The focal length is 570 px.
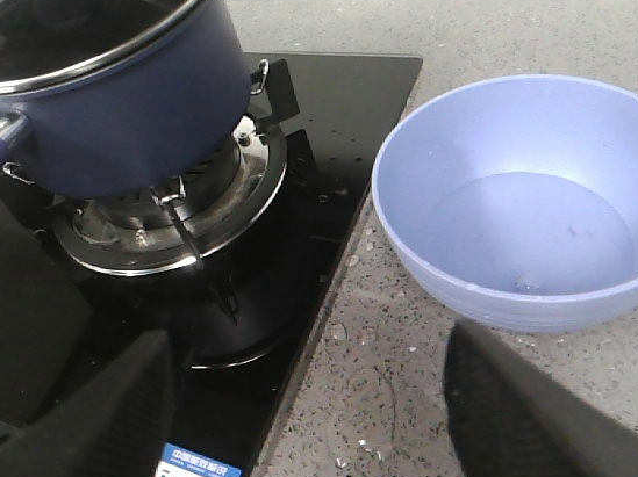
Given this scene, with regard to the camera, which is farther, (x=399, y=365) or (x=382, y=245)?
(x=382, y=245)

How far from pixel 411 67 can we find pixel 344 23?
0.106 metres

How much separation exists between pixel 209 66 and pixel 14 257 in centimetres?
21.4

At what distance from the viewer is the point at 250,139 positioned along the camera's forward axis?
41.6 centimetres

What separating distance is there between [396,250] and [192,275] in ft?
0.502

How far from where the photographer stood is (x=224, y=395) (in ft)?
0.991

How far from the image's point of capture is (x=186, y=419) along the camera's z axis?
11.71 inches

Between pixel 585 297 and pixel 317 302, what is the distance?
15.0 cm

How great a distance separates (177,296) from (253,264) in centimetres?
5.1

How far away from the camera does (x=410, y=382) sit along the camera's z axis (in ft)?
0.948

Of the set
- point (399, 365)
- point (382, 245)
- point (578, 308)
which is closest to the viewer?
point (578, 308)

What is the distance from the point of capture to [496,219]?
1.089ft

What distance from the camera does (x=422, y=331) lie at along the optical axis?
305 mm

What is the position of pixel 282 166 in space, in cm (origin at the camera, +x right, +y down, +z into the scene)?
(-2.5, -5.0, 39.4)

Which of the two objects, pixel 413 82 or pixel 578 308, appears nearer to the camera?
pixel 578 308

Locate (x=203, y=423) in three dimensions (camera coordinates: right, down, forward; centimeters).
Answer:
(-5.8, 9.4, 29.4)

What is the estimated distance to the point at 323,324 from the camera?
0.320 m

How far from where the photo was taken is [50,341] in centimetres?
34.9

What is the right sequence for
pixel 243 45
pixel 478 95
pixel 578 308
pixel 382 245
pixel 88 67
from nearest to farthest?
pixel 578 308
pixel 88 67
pixel 478 95
pixel 382 245
pixel 243 45

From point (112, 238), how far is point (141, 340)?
0.966ft

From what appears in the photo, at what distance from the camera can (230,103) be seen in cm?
33.2

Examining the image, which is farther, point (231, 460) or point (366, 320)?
point (366, 320)

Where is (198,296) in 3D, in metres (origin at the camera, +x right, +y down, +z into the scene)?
(-0.074, 0.035, 0.347)
